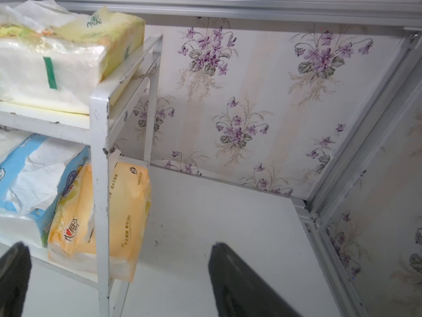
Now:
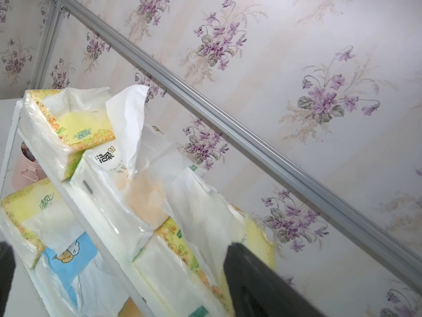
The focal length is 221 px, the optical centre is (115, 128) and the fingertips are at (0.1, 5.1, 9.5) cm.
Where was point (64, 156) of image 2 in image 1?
out of view
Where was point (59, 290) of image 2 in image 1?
out of view
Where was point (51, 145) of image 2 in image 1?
out of view
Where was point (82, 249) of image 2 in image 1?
[8, 170]
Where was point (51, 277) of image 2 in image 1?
out of view
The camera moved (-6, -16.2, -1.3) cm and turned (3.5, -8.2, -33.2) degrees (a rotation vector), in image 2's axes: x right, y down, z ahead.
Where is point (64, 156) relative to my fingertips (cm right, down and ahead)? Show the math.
Same point in image 1: out of view, so can't triangulate
Depth by eye: about 21.1 cm
Right of the camera: about -4.9 cm
Down from the camera: about 2.5 cm
From the fingertips = (right, down, depth) - fingertips = (-4.9, 2.5, 21.1) - (0.1, 5.1, 9.5) = (-5.0, -2.6, 11.6) cm
Between the fingers? no
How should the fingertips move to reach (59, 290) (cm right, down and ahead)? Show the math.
Same point in image 1: out of view, so can't triangulate
Depth by eye: about 26.8 cm
Right of the camera: about -6.8 cm
Down from the camera: about 18.3 cm
From the fingertips = (right, down, depth) - fingertips = (-6.8, 18.3, 26.8) - (0.1, 5.1, 9.5) = (-6.9, 13.2, 17.3) cm
Between the fingers? no
